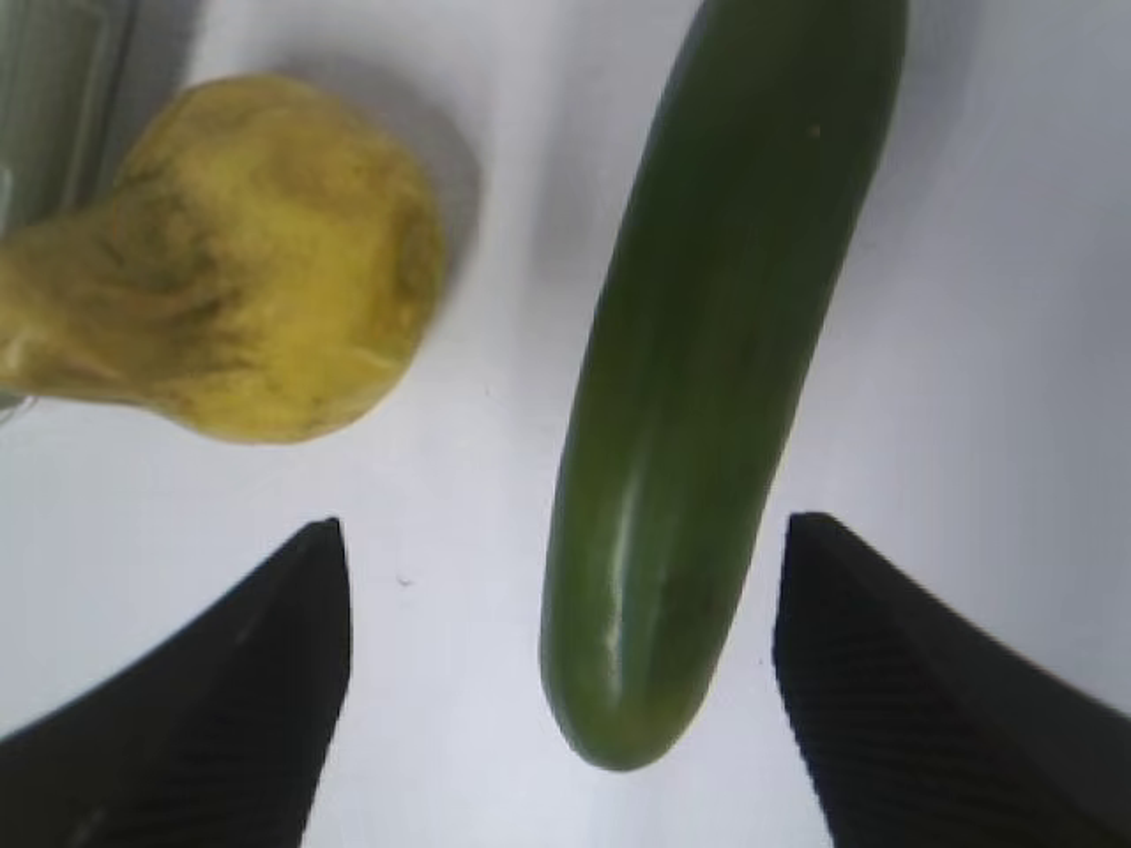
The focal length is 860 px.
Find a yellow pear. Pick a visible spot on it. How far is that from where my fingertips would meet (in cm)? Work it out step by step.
Where the fingertips would meet: pixel (561, 573), depth ~ 12.1 cm
Yellow pear: pixel (244, 292), depth ~ 14.9 cm
Ahead = object depth - fingertip depth = 14.9 - 12.1 = 2.8 cm
Right of the fingertips ~ -5.4 cm
Down from the fingertips ~ -4.2 cm
Total distance = sqrt(ahead**2 + right**2 + down**2) = sqrt(2.8**2 + (-5.4)**2 + (-4.2)**2) = 7.4 cm
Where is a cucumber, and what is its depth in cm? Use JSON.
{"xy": [767, 133], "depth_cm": 15.3}
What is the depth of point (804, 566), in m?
0.108
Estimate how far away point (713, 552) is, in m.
0.173
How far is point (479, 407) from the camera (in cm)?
20.9
